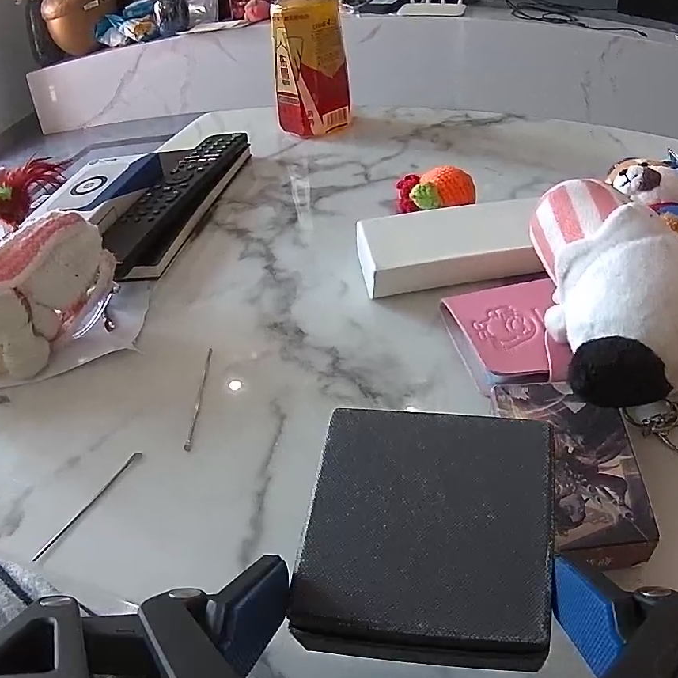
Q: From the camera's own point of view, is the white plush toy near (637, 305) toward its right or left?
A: right
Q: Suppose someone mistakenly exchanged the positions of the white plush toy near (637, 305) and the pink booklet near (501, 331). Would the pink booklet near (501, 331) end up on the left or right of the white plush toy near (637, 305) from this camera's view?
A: right
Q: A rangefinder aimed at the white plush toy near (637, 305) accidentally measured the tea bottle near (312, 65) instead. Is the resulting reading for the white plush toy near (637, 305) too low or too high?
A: too high
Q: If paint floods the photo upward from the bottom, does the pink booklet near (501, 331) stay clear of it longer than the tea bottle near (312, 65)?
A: no
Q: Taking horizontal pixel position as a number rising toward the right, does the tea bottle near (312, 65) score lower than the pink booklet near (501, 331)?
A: yes
